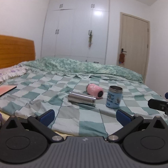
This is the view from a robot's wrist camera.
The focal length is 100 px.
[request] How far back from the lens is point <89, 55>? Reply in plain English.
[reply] The estimated depth of point <89, 55> from the camera is 227 cm.
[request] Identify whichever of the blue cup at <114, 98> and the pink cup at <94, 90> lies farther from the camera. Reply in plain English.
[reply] Of the blue cup at <114, 98> and the pink cup at <94, 90>, the more distant from the viewpoint is the pink cup.
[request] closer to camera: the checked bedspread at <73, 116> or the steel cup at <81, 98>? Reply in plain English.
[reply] Comparing how far the checked bedspread at <73, 116> and the steel cup at <81, 98> are from the camera, the nearer is the checked bedspread.
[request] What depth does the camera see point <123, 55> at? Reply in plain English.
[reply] Looking through the camera, point <123, 55> is about 215 cm away.
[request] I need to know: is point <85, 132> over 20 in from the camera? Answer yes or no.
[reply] No.
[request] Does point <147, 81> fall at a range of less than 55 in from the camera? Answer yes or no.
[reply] No.
